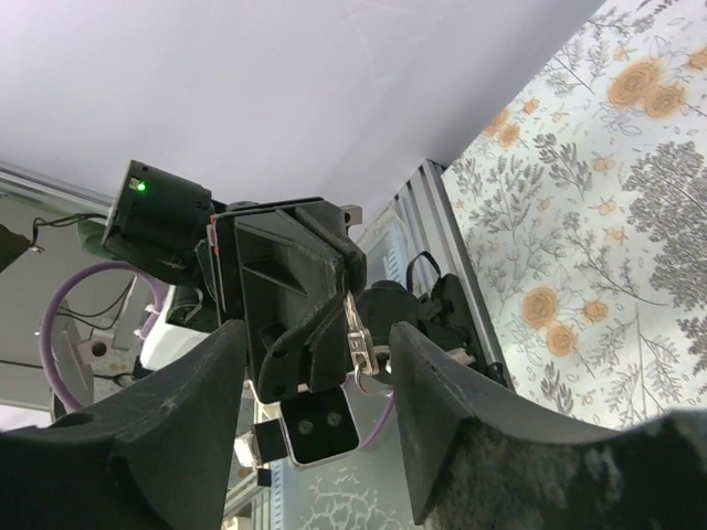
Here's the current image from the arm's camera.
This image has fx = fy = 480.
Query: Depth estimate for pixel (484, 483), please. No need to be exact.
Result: 6 cm
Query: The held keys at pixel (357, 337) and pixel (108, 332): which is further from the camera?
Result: Pixel (108, 332)
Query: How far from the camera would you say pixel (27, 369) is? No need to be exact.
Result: 189 cm
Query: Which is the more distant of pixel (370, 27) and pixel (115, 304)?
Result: Pixel (115, 304)
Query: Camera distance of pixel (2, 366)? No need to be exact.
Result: 186 cm
